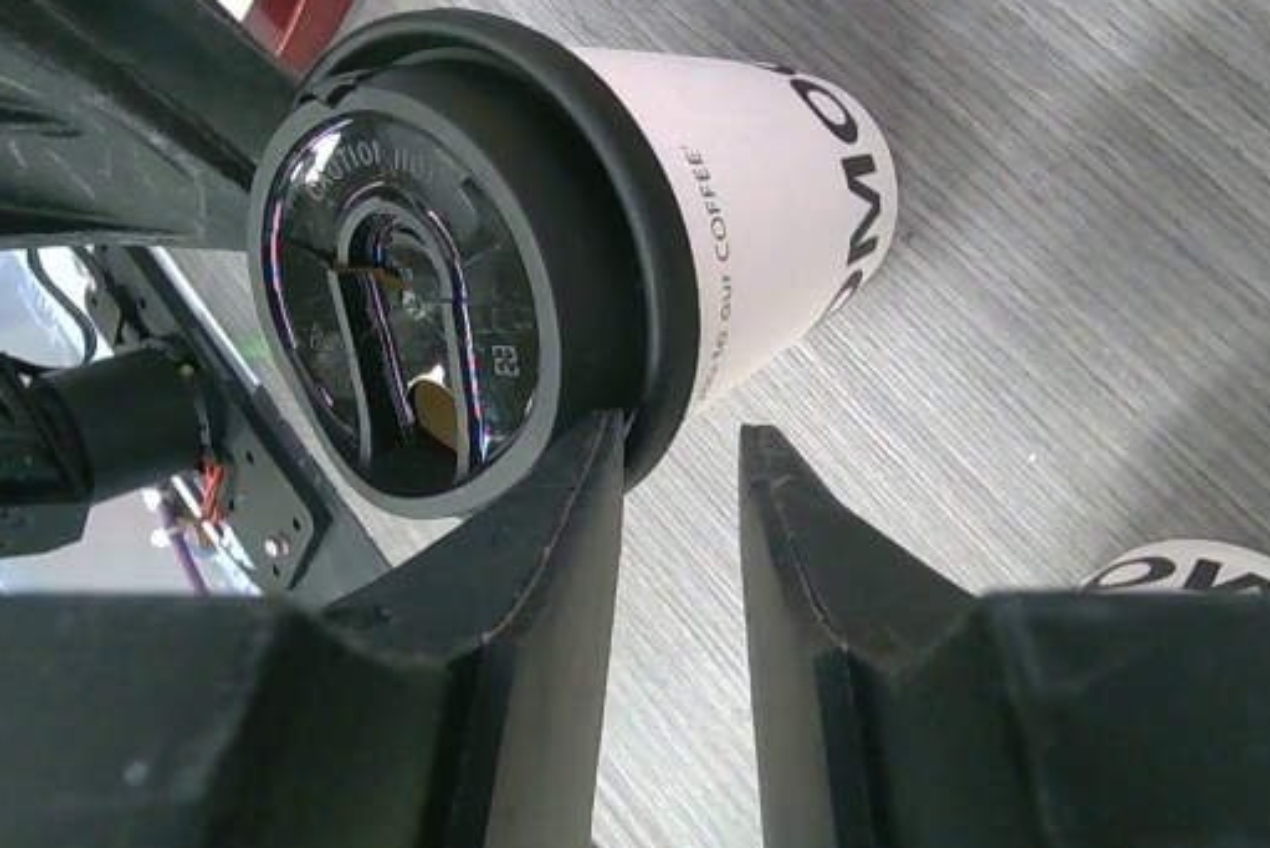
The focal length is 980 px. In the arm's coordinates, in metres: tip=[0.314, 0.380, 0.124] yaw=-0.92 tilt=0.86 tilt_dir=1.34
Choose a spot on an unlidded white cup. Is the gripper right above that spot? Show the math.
Unlidded white cup: at (1174, 565)
Going straight down, the gripper lands at: (676, 444)
Offset right in the picture ≈ 0.058 m
Offset up in the picture ≈ -0.039 m
Picture right, in the arm's axes = (cos(yaw), sin(yaw)) = (cos(-0.92), sin(-0.92)) = (0.606, -0.796)
Picture up, in the arm's axes = (-sin(yaw), cos(yaw)) = (0.796, 0.606)
Move = offset right × picture right + offset up × picture up = 0.058 × (0.606, -0.796) + (-0.039) × (0.796, 0.606) = (0.004, -0.070) m
Goal = tip + move = (0.314, 0.380) + (0.004, -0.070) = (0.318, 0.310) m
Distance to move = √(0.004² + (-0.070)²) = 0.070 m
Lined up (within 0.02 m)? 0.070 ≥ 0.02, so no
